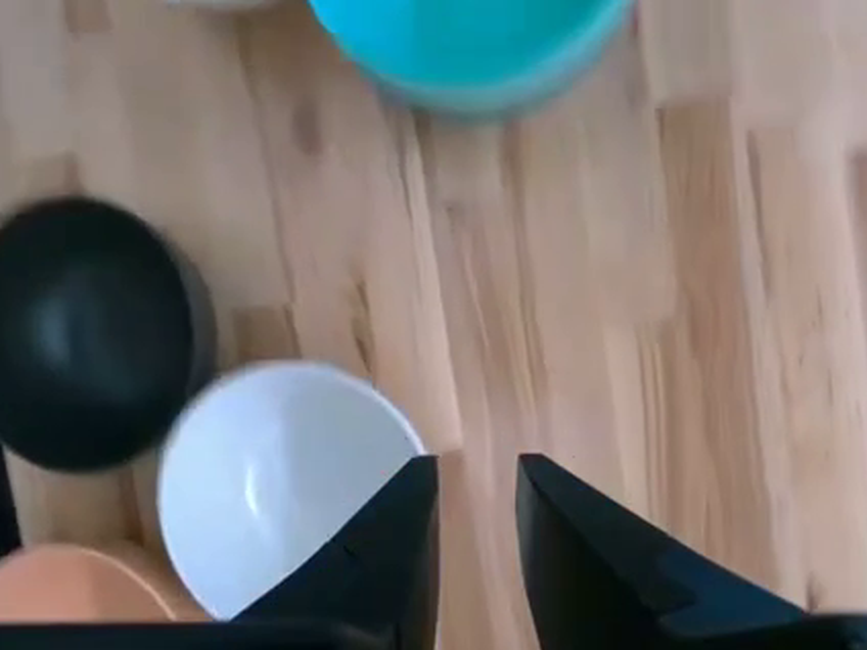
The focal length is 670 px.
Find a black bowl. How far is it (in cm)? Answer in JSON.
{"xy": [78, 297], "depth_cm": 41.7}
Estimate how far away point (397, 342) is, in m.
0.406
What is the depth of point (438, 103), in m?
0.301
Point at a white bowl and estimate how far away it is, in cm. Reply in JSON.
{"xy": [289, 446], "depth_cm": 40.2}
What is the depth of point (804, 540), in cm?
37.4
